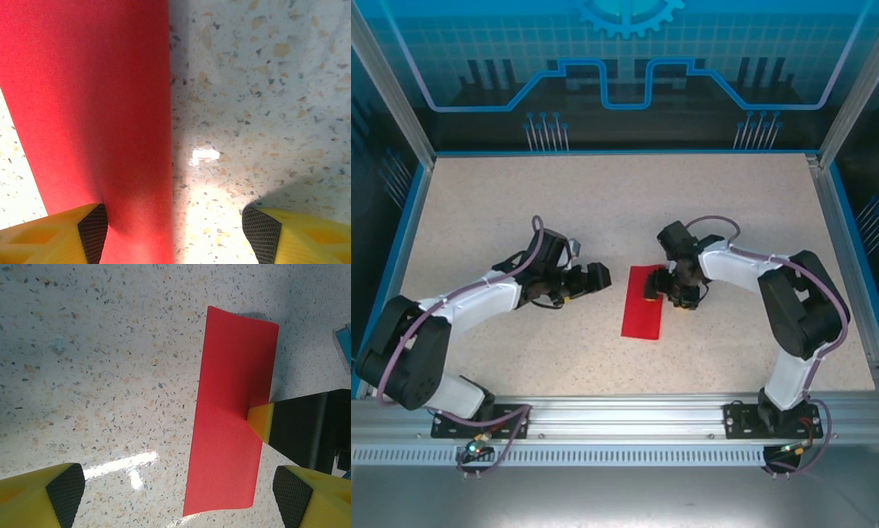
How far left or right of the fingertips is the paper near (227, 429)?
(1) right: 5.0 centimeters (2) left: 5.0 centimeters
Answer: 1
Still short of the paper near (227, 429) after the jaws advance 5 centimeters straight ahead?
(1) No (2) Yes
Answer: 2
